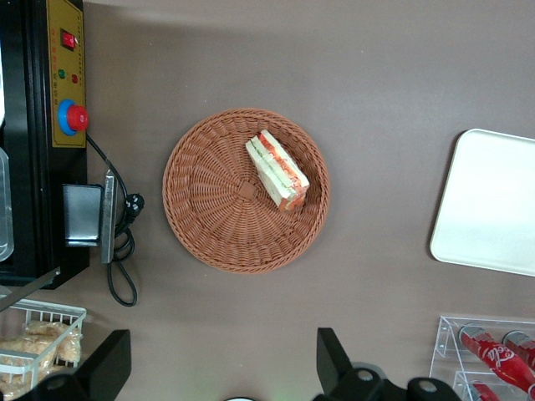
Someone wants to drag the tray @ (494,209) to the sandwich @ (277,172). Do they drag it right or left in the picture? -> left
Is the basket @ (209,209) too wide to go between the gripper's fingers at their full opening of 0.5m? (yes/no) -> No
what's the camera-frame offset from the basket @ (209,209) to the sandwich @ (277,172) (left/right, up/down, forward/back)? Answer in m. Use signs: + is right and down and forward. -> [+0.126, -0.059, -0.100]
